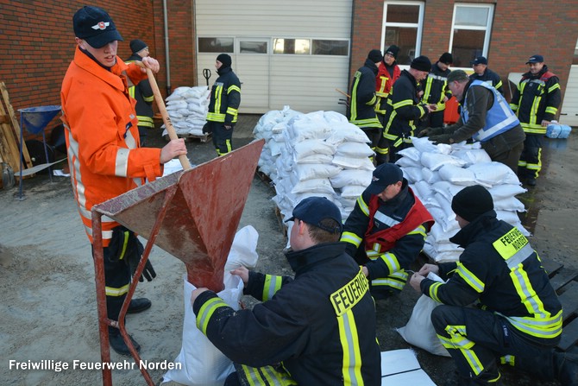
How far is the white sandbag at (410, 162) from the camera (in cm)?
487.3
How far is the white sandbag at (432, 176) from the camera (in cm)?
431.4
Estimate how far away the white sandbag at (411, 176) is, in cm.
472.3
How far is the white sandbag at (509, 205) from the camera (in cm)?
414.1
